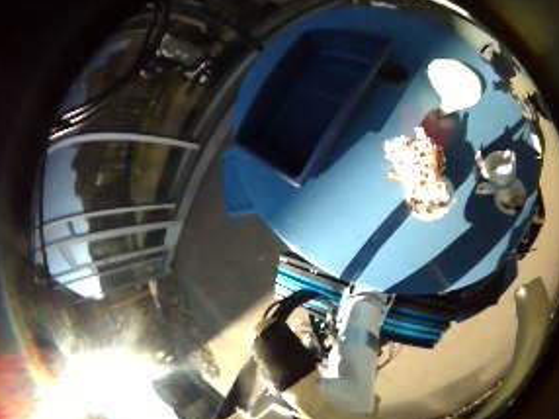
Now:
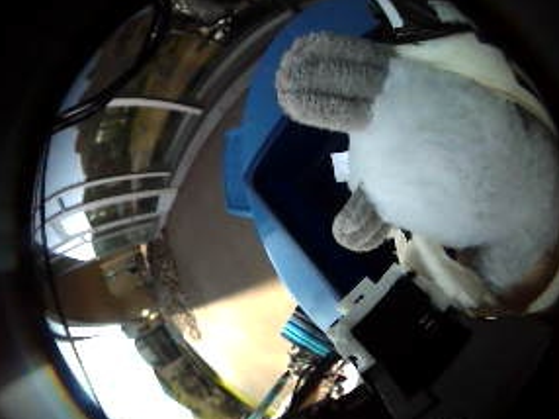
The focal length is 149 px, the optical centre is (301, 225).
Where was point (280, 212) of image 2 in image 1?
[250, 149]
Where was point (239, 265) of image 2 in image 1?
[246, 280]
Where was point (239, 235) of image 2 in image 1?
[243, 250]
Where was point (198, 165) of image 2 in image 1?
[200, 195]
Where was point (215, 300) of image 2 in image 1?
[229, 325]
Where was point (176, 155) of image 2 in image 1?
[180, 188]
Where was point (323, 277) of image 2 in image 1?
[269, 162]
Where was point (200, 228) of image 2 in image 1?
[207, 253]
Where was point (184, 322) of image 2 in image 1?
[201, 359]
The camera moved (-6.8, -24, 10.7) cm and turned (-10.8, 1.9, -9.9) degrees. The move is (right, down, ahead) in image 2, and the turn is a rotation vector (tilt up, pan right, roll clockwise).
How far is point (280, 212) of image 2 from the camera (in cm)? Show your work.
Same point in image 1: (250, 149)
Lens distortion: too large to triangulate
Estimated depth ≈ 16.7 cm
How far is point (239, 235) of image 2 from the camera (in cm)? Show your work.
Same point in image 1: (243, 250)
Lens distortion: small
Without the rotation = (243, 250) rotated by (10.8, -1.9, 9.9) degrees = (237, 211)
Disparity in y = 211 - 235 = -24 px
Pixels from centre = 211 - 225 = -14 px
Depth = (focal length × move down - pixels from centre × move ahead) / disparity = (149 × (-24) - (-14) × 10.7) / (-24) = (-3576 - (-149.8)) / (-24) = -3426.2 / (-24) = 142.8 cm
